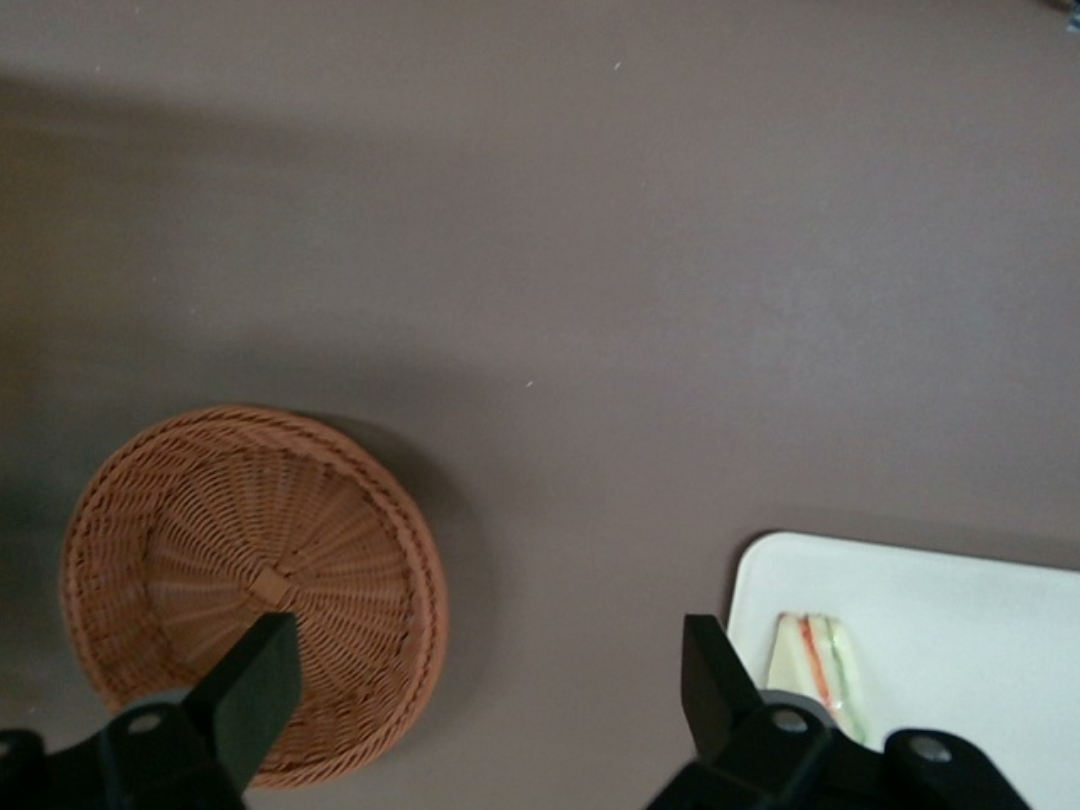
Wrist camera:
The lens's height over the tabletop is 489 millimetres.
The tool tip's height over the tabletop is 335 millimetres.
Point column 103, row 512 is 45 millimetres above the tabletop.
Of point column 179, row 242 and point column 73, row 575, point column 73, row 575 is higher.
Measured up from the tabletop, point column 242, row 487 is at 16 millimetres.
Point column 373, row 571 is 17 millimetres above the tabletop.
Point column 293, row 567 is 17 millimetres above the tabletop.
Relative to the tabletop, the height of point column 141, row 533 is 17 millimetres.
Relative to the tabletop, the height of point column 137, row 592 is 19 millimetres.
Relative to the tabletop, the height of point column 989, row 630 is 0 millimetres.
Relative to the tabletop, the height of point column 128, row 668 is 37 millimetres.
